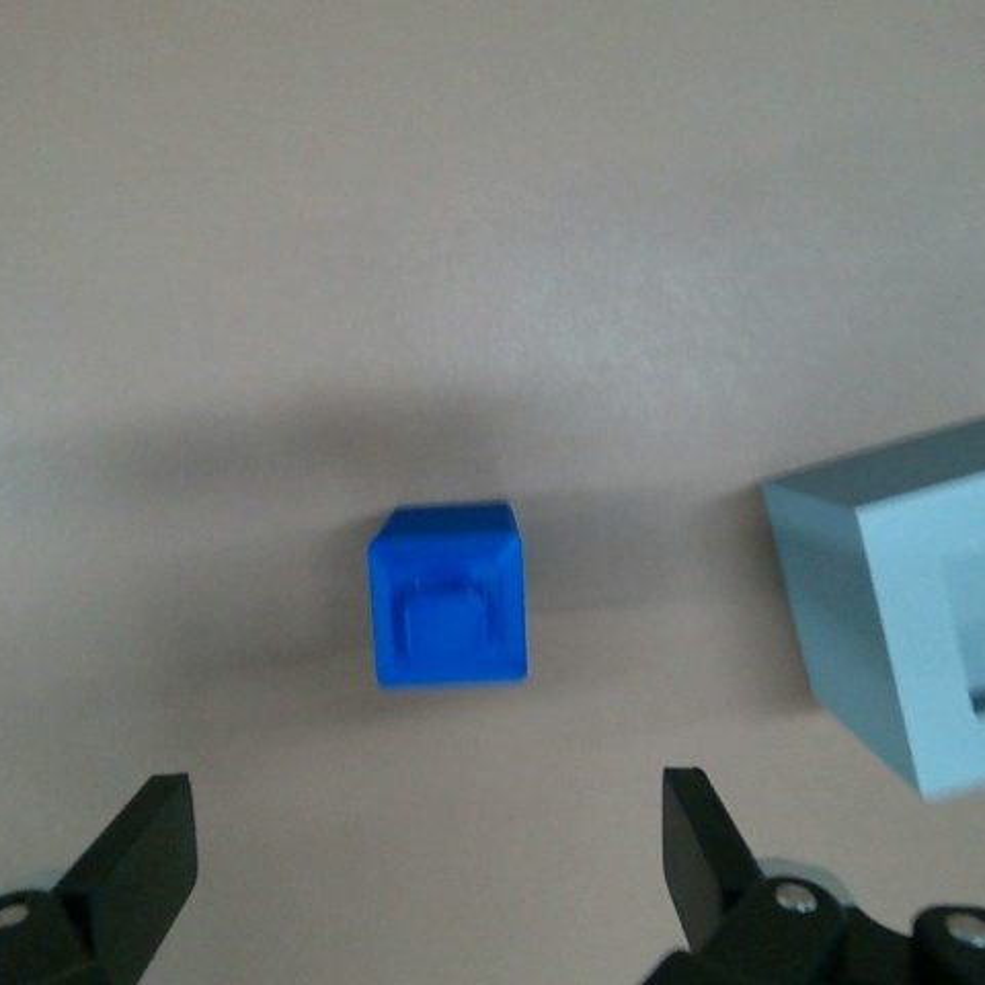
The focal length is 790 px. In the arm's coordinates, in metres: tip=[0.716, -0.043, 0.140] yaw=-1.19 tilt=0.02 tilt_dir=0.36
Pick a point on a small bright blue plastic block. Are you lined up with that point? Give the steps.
Small bright blue plastic block: at (450, 598)
Where the gripper would land: (450, 664)
Gap right in the image ≈ 0.000 m
Gap up in the image ≈ 0.019 m
Image right, in the arm's axes = (cos(yaw), sin(yaw)) = (cos(-1.19), sin(-1.19)) = (0.372, -0.928)
Image up, in the arm's axes = (-sin(yaw), cos(yaw)) = (0.928, 0.372)
Move = gap right × image right + gap up × image up = 0.000 × (0.372, -0.928) + 0.019 × (0.928, 0.372) = (0.018, 0.007) m
Target = tip + move = (0.716, -0.043) + (0.018, 0.007) = (0.734, -0.036) m
Distance to move = √(0.018² + 0.007²) = 0.019 m
Lined up (within 0.02 m)? 0.019 < 0.02, so yes
